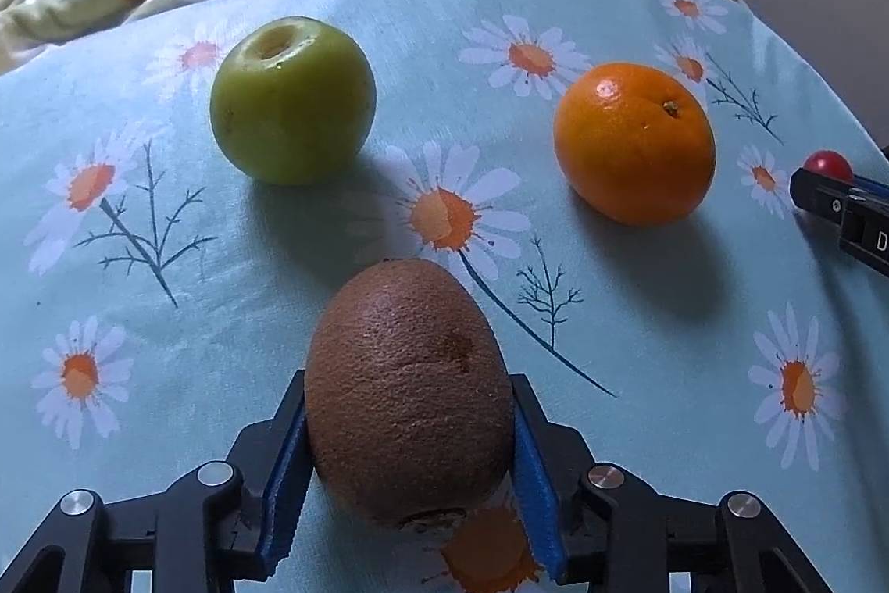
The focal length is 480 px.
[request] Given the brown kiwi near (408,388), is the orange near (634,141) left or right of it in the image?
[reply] right
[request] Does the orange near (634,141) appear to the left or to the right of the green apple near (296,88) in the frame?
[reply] right
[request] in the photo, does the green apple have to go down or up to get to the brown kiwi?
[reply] down
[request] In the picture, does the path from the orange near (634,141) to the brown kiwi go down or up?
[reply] down
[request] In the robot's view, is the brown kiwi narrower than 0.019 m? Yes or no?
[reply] no
